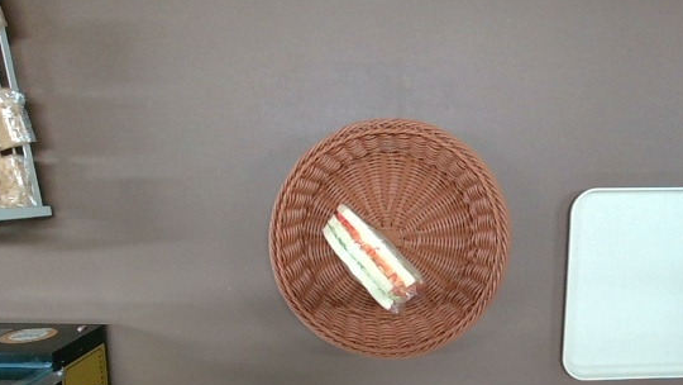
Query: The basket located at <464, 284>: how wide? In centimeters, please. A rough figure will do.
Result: Best guess: 29 cm.
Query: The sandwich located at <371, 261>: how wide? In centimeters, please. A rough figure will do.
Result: Best guess: 5 cm.
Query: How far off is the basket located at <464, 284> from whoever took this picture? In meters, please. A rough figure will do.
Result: Approximately 0.64 m.
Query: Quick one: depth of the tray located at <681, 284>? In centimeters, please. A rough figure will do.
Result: Looks like 67 cm.
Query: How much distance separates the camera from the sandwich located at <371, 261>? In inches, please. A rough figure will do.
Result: 22 in or so.
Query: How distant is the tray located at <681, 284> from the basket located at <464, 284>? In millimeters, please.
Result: They're about 305 mm apart.
